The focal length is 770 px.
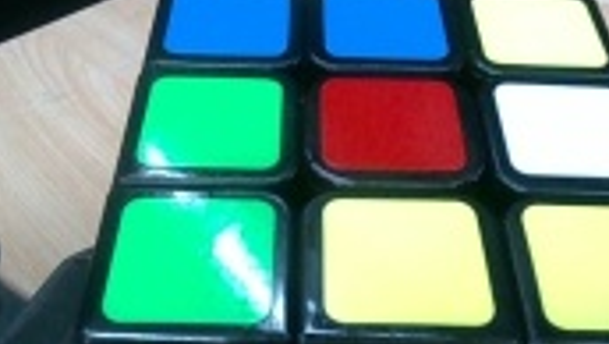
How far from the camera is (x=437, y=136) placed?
7.5cm

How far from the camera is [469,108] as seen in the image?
0.257ft

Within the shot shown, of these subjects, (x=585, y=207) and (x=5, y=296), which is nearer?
(x=585, y=207)

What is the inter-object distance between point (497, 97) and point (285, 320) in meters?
0.035

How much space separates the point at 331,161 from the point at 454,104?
15 mm

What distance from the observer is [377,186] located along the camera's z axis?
70mm

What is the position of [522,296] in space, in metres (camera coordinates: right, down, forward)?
(0.017, 0.010, 0.061)

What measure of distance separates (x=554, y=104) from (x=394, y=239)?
26 mm

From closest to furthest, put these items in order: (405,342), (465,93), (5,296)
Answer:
(405,342) → (465,93) → (5,296)

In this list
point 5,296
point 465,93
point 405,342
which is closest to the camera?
point 405,342

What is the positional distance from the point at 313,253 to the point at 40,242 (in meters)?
0.252

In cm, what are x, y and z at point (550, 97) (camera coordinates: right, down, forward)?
(2.5, -0.7, 8.0)

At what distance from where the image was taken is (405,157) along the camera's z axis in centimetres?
7.3

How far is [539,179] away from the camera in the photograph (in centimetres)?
7.1

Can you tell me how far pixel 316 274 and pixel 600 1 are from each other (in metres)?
0.390

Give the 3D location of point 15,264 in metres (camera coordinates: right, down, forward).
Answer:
(-0.109, 0.035, 0.285)

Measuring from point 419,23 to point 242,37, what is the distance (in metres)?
0.020

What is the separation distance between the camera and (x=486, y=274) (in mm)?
63

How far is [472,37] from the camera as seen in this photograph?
0.283 ft

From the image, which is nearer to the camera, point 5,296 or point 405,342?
point 405,342

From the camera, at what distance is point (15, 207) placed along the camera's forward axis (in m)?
0.315

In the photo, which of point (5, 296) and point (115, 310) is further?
point (5, 296)

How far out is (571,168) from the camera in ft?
0.239
